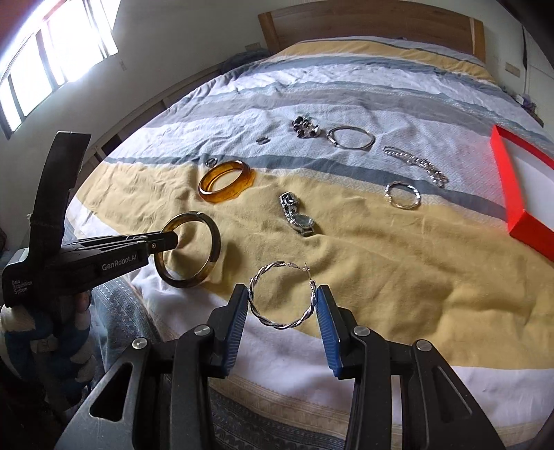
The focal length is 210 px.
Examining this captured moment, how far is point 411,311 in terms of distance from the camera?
129 millimetres

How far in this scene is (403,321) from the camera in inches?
5.00

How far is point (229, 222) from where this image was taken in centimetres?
21.6

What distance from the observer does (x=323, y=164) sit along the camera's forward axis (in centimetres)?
24.5

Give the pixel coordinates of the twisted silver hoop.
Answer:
(282, 298)

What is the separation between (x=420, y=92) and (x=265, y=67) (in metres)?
0.969

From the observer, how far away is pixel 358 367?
60 millimetres

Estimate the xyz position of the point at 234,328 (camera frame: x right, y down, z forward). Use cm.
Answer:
(-1.9, 3.7, 7.9)

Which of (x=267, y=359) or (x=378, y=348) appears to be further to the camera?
(x=267, y=359)

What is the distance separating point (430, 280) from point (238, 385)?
0.533 ft

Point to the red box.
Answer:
(512, 194)

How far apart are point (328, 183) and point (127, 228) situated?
1.023 ft

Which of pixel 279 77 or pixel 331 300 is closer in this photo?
pixel 331 300

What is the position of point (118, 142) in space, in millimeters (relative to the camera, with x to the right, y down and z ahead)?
(-1114, -640, 1029)

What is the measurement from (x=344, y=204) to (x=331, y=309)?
132mm

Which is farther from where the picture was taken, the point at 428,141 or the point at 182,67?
the point at 182,67

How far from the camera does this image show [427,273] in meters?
0.141

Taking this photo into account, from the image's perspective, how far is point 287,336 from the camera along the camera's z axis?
141 millimetres

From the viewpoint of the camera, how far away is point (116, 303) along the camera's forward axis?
6.56 inches
